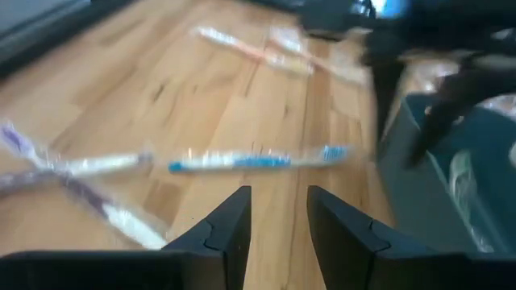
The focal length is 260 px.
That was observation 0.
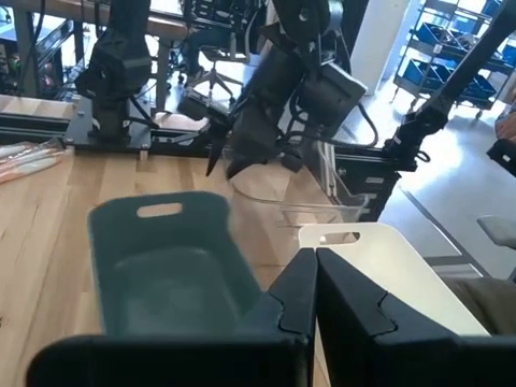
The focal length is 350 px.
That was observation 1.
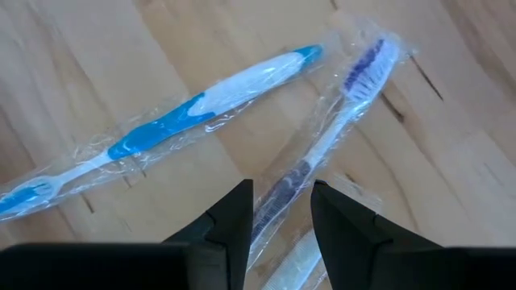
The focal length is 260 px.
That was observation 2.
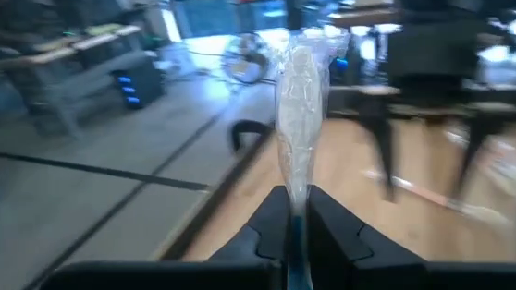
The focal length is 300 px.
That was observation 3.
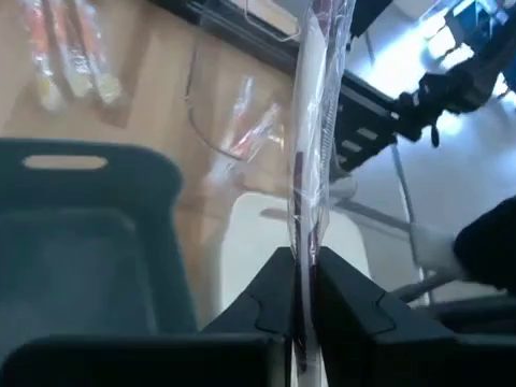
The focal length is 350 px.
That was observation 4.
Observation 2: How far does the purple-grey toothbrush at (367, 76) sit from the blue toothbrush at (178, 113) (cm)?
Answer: They're about 9.0 cm apart.
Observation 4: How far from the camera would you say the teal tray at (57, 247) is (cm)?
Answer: Roughly 26.1 cm from the viewpoint.
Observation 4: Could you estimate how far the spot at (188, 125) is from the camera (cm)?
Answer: Depth: 38.6 cm.
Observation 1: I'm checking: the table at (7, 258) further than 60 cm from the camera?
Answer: no
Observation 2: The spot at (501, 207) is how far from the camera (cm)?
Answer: Estimated at 11.9 cm.
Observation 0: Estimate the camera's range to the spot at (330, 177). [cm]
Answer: Close to 27.7 cm.
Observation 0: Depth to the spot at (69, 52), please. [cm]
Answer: I'd estimate 32.4 cm.
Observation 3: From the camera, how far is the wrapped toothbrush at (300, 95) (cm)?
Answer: Close to 9.2 cm.
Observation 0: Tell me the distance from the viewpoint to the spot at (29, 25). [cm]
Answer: It's 32.0 cm away.
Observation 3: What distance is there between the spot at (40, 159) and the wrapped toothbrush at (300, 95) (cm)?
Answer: It's about 363.5 cm.
